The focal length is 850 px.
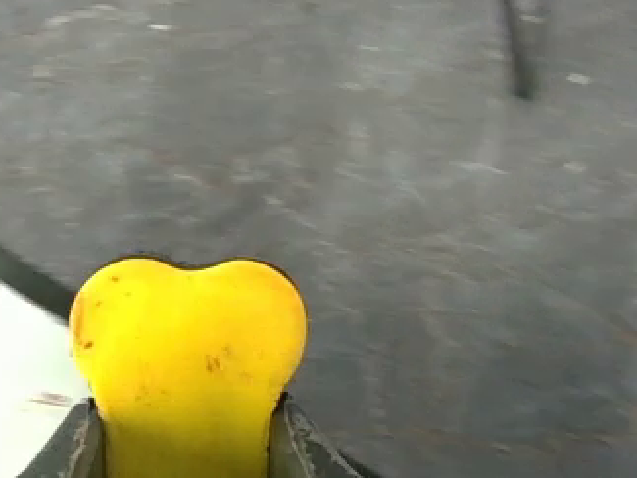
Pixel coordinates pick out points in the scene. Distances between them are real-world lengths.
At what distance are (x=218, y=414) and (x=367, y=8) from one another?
0.196m

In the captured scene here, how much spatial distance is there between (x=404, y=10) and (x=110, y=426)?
0.199 meters

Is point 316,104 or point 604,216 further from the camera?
point 316,104

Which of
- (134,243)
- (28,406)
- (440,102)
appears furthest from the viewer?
(134,243)

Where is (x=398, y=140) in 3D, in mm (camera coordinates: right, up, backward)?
(24, 30, -272)

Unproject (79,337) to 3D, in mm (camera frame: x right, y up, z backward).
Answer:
(-38, -15, -129)

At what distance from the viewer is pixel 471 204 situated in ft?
0.832

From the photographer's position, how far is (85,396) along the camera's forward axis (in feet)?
0.483

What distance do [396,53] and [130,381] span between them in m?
0.182

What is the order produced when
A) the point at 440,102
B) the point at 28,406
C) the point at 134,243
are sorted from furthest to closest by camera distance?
the point at 134,243, the point at 440,102, the point at 28,406

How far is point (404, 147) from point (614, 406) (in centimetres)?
9.9

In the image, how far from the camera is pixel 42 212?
1.065ft

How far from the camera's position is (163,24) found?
333 mm

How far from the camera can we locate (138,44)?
336 mm

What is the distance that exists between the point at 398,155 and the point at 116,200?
107 millimetres

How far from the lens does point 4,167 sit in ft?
1.124

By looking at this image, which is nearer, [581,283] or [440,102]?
[581,283]

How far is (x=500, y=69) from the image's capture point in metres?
0.266

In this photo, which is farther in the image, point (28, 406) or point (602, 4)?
point (602, 4)

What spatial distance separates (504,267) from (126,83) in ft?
0.553

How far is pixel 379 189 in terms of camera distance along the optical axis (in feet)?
0.878

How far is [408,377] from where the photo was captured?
0.242m

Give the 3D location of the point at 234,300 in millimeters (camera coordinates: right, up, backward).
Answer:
(-13, -10, -132)
